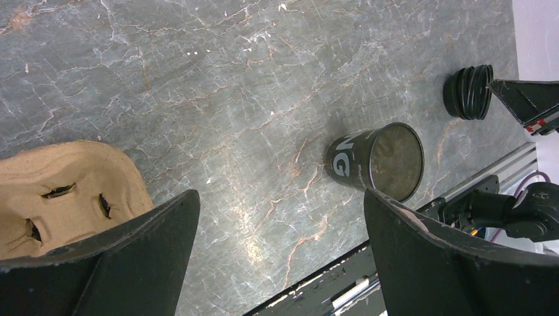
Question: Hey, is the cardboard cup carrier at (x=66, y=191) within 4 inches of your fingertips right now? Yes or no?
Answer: no

